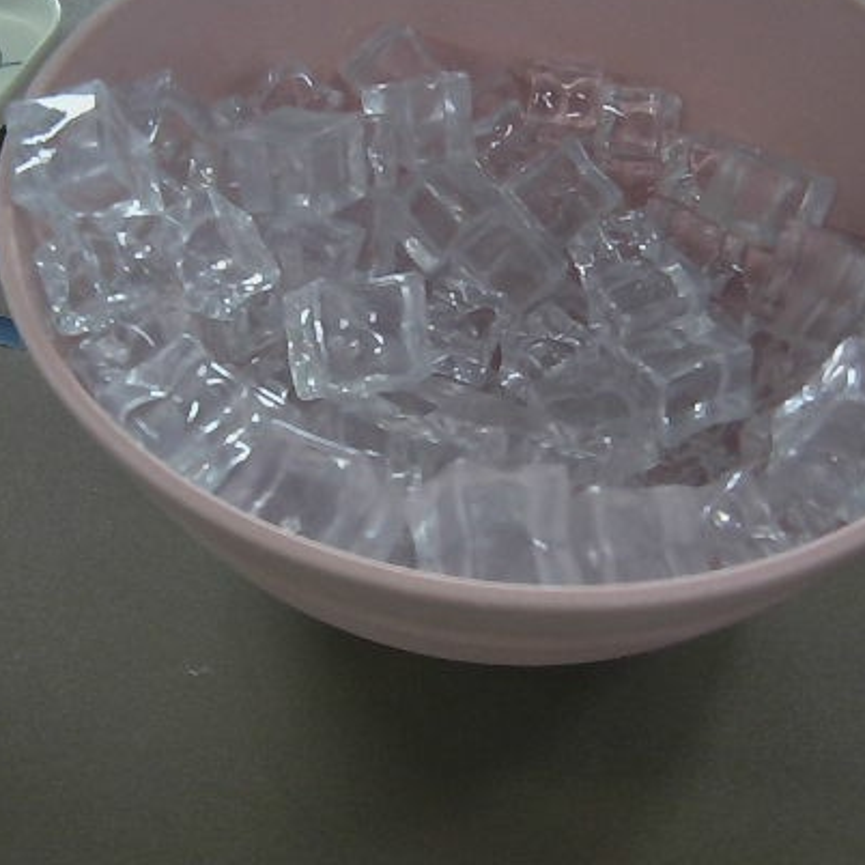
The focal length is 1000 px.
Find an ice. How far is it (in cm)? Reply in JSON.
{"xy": [356, 332], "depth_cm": 20.4}
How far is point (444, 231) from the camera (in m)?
0.250
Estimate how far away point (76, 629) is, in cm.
23.0
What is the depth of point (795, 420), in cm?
19.2
